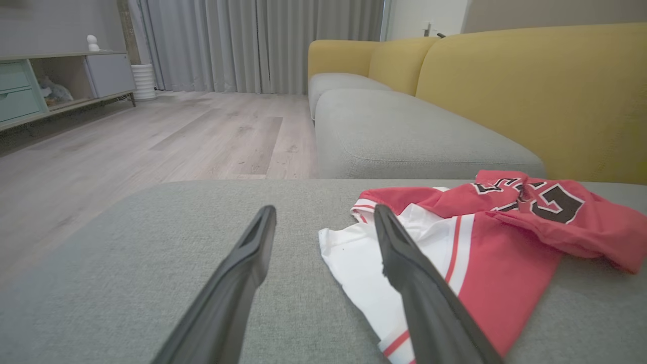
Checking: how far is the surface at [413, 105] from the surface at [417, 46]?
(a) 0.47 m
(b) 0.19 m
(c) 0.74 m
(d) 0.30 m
c
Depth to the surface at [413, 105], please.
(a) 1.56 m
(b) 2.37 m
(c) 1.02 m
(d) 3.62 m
c
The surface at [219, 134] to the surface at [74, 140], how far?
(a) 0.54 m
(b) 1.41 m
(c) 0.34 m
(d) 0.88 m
d
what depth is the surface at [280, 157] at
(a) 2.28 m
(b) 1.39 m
b
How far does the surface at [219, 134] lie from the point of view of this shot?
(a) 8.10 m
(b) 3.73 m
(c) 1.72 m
c
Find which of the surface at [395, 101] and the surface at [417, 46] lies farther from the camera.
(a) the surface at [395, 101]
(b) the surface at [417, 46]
b
